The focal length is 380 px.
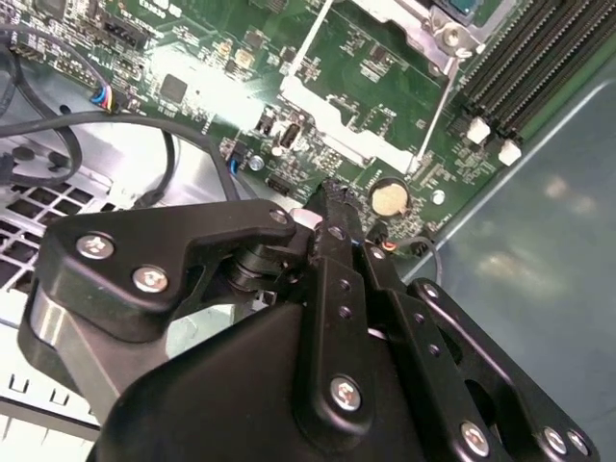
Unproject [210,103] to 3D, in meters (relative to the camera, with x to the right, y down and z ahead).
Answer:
(-0.047, -0.061, 0.185)

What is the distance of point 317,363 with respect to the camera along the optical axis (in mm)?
66

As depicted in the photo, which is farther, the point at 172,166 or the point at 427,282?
the point at 172,166

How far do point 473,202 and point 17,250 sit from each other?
0.747 ft

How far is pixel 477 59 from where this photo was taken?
6.68 inches

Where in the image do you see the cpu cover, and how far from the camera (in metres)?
[423, 23], 0.158 metres

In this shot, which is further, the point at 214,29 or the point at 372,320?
the point at 214,29

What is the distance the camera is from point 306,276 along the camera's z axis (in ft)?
0.328

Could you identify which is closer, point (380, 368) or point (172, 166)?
point (380, 368)

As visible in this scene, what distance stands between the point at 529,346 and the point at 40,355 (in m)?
0.247

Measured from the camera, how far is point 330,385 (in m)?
0.062

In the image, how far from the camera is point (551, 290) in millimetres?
198

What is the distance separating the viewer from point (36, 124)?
0.567 feet

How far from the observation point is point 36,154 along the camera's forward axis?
219 millimetres

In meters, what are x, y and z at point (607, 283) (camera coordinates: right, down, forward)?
(0.154, 0.028, 0.193)

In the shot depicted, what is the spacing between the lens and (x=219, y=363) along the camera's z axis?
0.064 m

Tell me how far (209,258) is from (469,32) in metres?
0.148

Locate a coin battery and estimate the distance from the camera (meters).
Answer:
(387, 199), 0.206 meters

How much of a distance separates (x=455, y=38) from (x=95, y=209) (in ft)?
0.667
